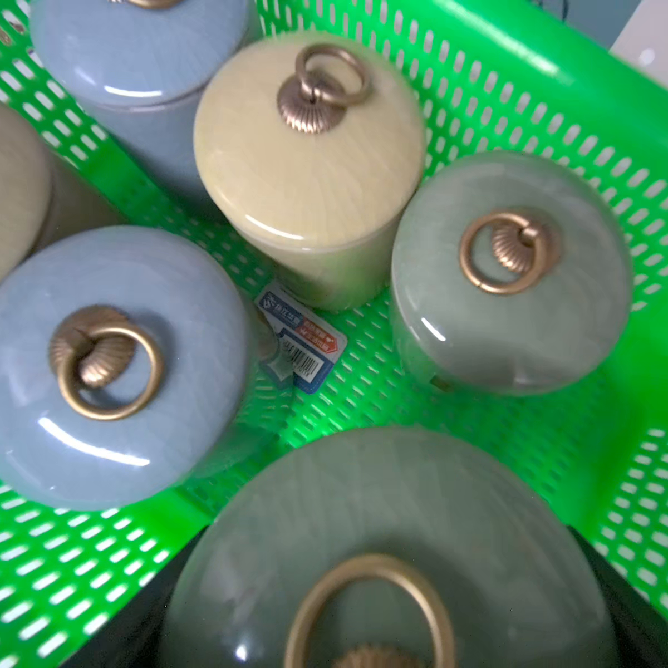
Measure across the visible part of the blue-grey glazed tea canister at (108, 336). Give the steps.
Actual span ≈ 7.6 cm
Opposite edges: (74, 237), (161, 489)
Span in pixels = sqrt((161 - 74)^2 + (489 - 237)^2) = 267 px
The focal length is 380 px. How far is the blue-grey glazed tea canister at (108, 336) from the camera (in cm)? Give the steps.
Distance from the camera = focal length * actual span / span in pixels = 380 * 7.6 / 267 = 10.8 cm
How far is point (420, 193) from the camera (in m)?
0.128
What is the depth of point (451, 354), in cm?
11.8
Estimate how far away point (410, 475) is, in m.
0.064
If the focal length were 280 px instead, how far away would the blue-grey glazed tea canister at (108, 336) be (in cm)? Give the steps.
Distance from the camera = focal length * actual span / span in pixels = 280 * 7.6 / 267 = 8.0 cm
